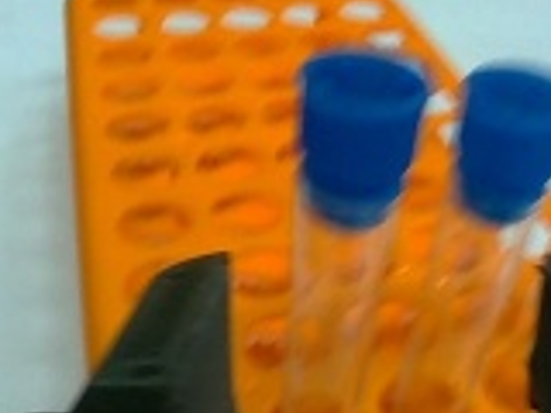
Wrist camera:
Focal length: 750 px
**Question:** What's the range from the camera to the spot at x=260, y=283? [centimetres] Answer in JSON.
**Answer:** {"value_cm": 17.2}

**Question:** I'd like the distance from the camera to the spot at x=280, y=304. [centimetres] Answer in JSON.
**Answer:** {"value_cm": 16.4}

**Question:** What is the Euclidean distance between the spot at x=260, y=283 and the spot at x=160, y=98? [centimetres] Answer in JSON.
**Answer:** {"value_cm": 8.5}

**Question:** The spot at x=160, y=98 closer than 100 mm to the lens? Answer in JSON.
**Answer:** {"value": false}

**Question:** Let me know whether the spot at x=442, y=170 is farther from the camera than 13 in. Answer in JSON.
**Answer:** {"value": false}

